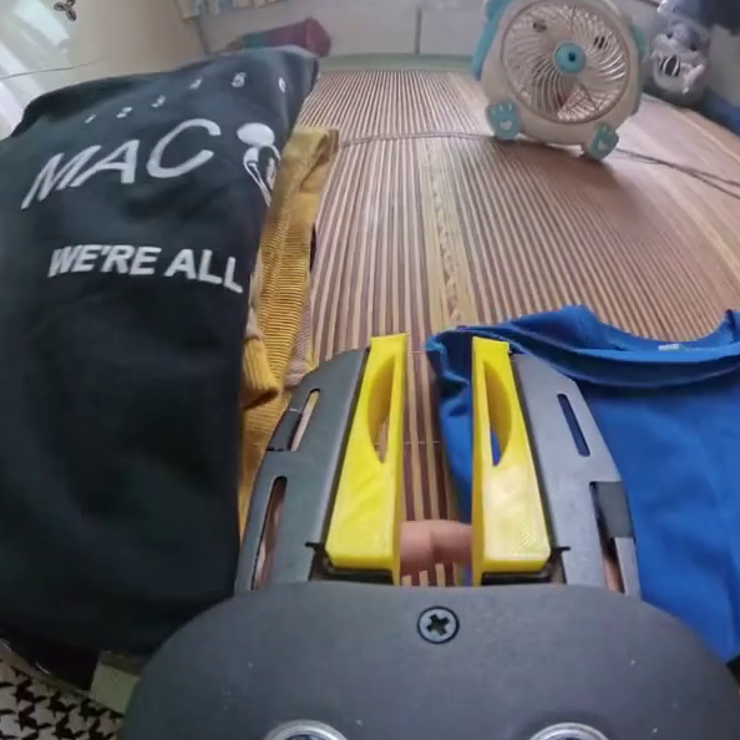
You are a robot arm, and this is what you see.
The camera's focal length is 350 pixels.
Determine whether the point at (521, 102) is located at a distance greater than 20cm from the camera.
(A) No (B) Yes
(B) Yes
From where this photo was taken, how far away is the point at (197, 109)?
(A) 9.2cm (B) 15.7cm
(B) 15.7cm
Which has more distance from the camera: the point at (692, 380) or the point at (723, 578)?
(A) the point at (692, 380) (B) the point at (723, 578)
(A) the point at (692, 380)
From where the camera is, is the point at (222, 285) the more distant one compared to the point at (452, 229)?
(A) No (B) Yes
(A) No
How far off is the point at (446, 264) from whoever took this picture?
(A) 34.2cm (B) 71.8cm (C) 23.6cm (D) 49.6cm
(A) 34.2cm
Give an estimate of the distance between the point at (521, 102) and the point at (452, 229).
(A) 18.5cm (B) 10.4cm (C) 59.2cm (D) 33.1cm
(D) 33.1cm
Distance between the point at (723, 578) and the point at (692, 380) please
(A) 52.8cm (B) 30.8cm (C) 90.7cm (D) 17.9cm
(D) 17.9cm
